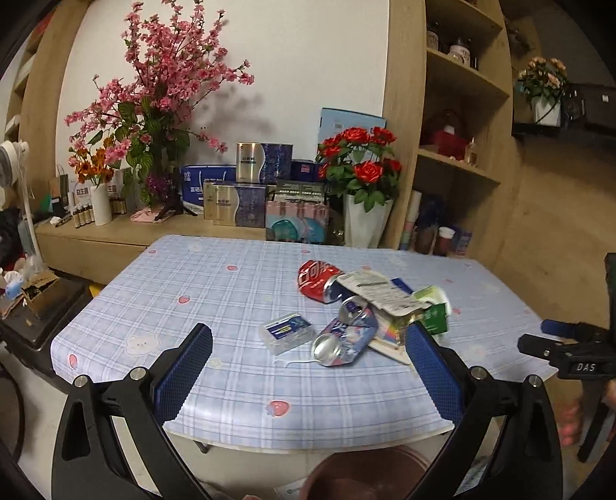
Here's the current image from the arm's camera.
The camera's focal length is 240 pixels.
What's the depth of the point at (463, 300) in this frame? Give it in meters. Approximately 0.528 meters
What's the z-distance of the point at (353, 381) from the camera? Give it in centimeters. Approximately 30.8 centimeters
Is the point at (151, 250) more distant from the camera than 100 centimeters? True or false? False
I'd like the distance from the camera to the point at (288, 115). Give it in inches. Approximately 35.7 inches
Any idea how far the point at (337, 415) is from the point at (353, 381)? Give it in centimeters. Approximately 6.5 centimeters
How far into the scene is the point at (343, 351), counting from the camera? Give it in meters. Approximately 0.319 meters
